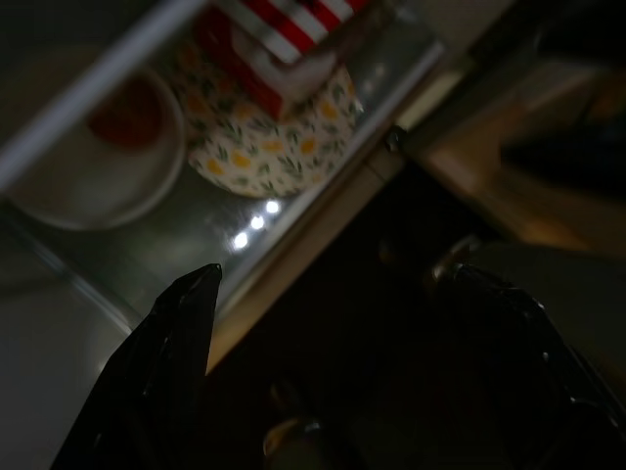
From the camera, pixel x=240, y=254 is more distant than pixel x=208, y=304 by 0.277 meters.
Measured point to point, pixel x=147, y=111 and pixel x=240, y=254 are 0.145 meters apart.
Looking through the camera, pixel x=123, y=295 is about 0.351 meters away.
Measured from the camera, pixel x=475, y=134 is 0.531 meters away.
